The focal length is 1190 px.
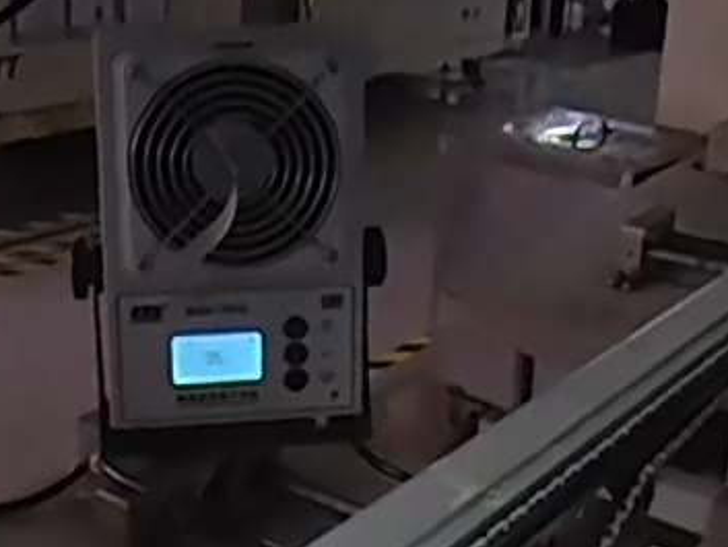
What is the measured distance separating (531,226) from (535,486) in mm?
1173

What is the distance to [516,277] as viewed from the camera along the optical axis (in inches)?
69.42

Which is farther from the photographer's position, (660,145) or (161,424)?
(660,145)

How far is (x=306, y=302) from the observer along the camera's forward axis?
2.193 ft

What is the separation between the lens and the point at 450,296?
76.82 inches

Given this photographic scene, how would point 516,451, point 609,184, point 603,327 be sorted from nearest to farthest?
1. point 516,451
2. point 603,327
3. point 609,184

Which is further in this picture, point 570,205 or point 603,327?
point 570,205

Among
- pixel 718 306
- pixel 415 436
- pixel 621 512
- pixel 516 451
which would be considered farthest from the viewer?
pixel 415 436

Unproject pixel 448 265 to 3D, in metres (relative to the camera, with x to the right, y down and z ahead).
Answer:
(0.139, -0.014, 1.965)

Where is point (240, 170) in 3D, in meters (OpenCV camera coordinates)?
(-0.066, -0.055, 0.628)

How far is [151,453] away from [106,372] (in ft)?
0.182

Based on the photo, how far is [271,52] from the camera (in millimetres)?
618

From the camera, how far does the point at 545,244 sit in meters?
1.707

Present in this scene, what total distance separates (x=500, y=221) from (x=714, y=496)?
28.98 inches

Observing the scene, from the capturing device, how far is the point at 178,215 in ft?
2.085

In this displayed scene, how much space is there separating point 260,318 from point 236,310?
1.5 cm

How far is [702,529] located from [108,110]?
73.2 centimetres

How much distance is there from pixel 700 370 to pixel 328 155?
0.858ft

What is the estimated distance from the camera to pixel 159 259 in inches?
25.00

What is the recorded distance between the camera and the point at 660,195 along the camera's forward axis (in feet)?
4.667

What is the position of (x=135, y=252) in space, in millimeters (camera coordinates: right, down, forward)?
(-124, -11, 638)

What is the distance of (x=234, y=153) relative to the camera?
0.623 meters

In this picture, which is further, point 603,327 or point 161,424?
point 603,327
